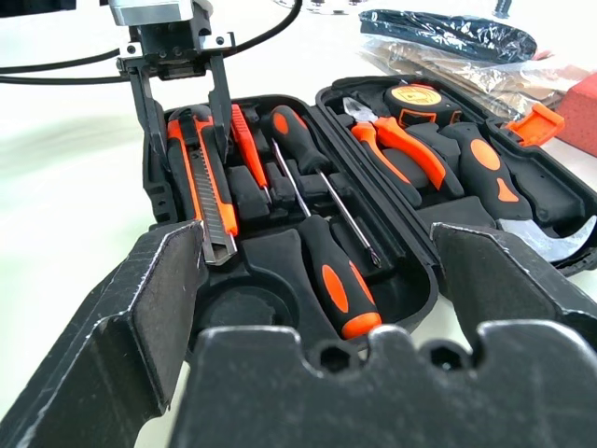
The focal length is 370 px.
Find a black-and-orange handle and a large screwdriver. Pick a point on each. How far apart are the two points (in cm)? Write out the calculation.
Black-and-orange handle: pixel (345, 294), depth ~ 19.2 cm
Large screwdriver: pixel (291, 133), depth ~ 29.7 cm
Offset across the image ~ 11.3 cm
Depth offset = 29.7 - 19.2 = 10.5 cm
Straight-line distance = sqrt(offset across the image**2 + depth offset**2) = sqrt(11.3**2 + 10.5**2) = 15.4 cm
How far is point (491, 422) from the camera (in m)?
0.042
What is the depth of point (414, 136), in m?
0.295
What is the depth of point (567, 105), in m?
0.341
